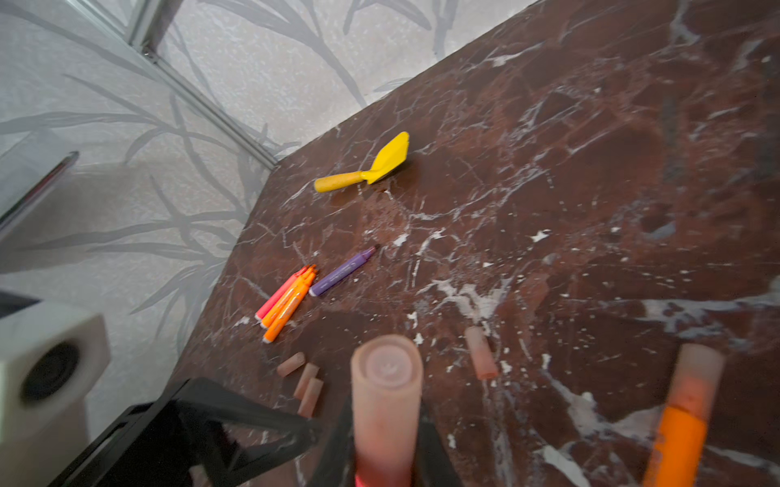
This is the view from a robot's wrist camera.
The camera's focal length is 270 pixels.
<question>Pulled directly away from the camera, would the purple pen at x=347, y=268 lead the way ahead of the pen cap at x=386, y=469?</question>
<answer>yes</answer>
<question>Would telling the robot to swing its gripper leftward in the camera frame send it away from it or toward it, with respect to the orange pen at x=296, y=298?</question>
<answer>toward it</answer>
<question>If the purple pen at x=347, y=268 and the pen cap at x=386, y=469 swapped places, would the purple pen at x=347, y=268 look smaller to the camera afterward?</question>
<answer>no</answer>
